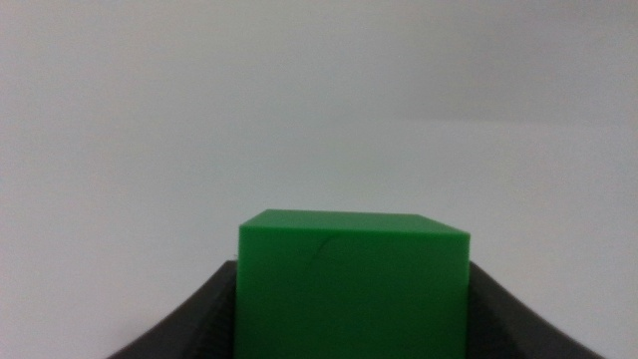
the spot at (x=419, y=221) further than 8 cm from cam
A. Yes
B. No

A

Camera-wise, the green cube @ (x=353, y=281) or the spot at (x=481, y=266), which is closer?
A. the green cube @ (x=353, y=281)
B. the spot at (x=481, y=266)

A

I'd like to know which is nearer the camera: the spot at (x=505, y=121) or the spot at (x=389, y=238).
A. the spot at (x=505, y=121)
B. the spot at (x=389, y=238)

B

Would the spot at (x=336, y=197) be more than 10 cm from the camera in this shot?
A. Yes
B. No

A

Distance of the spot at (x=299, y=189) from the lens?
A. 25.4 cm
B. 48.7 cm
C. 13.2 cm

A

